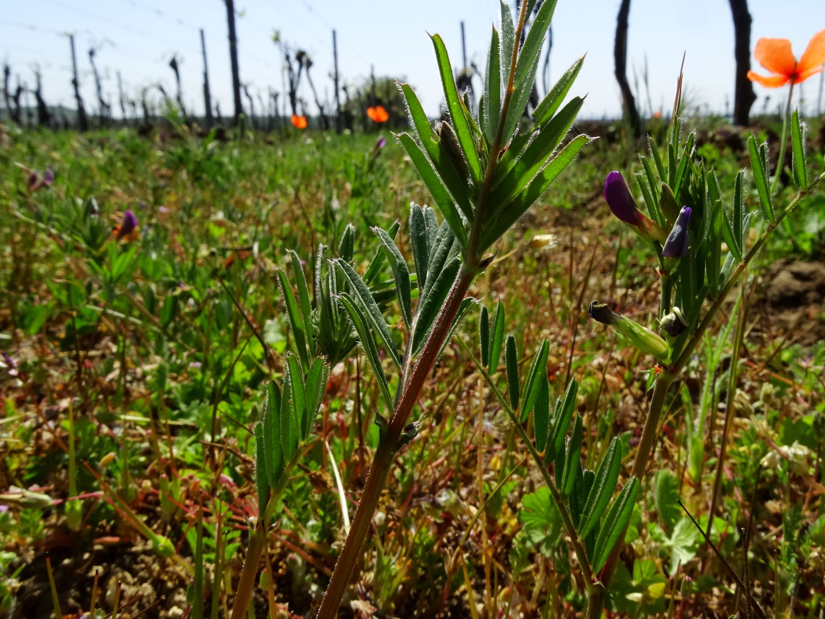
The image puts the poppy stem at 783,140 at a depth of 17.9 inches.
